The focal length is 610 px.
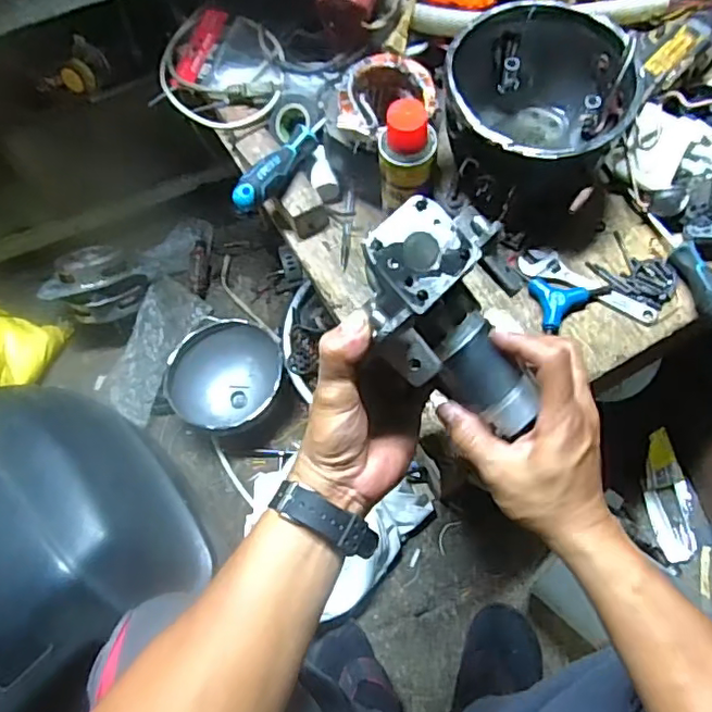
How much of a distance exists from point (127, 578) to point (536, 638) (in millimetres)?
524

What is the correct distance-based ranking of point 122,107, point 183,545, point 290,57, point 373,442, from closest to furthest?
point 373,442
point 183,545
point 290,57
point 122,107

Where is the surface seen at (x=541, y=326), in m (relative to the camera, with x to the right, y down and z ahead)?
(0.189, -0.027, 0.610)

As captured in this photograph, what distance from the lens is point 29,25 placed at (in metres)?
0.81

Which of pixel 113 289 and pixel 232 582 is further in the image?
pixel 113 289

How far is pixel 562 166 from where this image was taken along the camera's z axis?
598mm

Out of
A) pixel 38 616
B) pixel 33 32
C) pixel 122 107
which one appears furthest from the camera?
pixel 122 107

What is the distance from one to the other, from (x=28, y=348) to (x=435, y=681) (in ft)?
2.56

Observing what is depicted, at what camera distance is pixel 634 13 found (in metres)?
0.69

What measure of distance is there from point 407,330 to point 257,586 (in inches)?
7.23

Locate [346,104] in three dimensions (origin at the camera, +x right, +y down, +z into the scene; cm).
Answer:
(-0.8, -23.8, 61.1)

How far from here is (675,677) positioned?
1.105 feet

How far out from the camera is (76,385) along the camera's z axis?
3.242 ft

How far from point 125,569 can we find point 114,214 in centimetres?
65.5

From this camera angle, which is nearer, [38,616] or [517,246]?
[38,616]

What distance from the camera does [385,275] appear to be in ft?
1.19

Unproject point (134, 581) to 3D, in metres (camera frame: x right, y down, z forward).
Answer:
(-0.222, 0.228, 0.598)

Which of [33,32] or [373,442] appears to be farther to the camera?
[33,32]

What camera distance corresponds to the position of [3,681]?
53.4 centimetres

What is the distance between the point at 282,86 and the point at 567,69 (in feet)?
1.01

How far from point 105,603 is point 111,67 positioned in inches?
28.09

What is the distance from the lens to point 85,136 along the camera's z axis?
3.132ft

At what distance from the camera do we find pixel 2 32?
2.604ft
